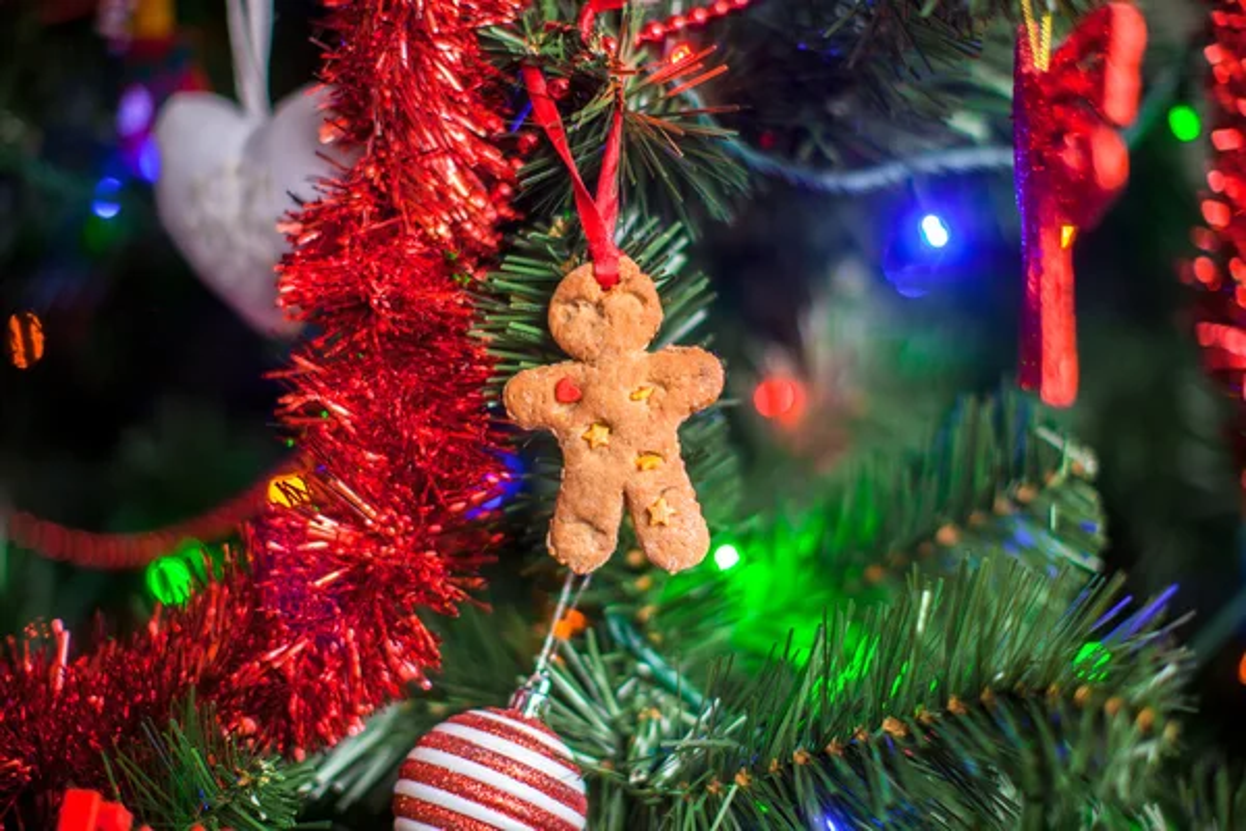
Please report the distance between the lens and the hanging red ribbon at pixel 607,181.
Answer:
417 mm.
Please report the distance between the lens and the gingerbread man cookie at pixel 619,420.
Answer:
413 mm.
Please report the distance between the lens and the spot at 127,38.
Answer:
703 mm.
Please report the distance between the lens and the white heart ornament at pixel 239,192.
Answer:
520 mm.
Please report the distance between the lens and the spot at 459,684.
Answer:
478 mm.
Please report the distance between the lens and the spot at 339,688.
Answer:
429 mm.
